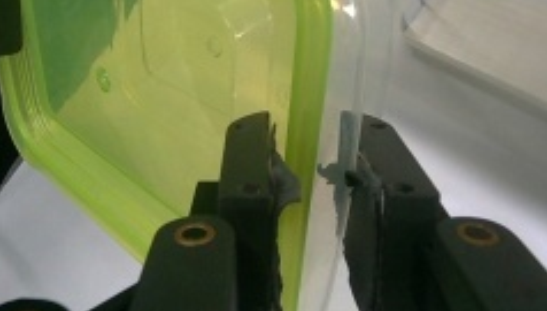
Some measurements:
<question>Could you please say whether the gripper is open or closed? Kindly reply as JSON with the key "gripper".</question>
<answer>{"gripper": "open"}</answer>
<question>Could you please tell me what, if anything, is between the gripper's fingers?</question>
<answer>The edge of a clear plastic container with a see-through green part is between the fingers.</answer>
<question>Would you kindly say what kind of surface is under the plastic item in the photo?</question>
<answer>The plastic item is above a pale, whitish surface.</answer>
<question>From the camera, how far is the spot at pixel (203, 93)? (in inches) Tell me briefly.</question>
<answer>Looks like 6.7 in.</answer>
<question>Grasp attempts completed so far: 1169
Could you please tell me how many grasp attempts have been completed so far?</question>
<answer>So far, 1169 grasp attempts have been completed.</answer>
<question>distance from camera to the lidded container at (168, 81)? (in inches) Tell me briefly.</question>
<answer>About 6.9 in.</answer>
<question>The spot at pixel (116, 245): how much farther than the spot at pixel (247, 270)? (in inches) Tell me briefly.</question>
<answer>Approximately 9.5 in.</answer>
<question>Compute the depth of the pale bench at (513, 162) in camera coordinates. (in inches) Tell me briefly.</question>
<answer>Somewhere near 9.0 in.</answer>
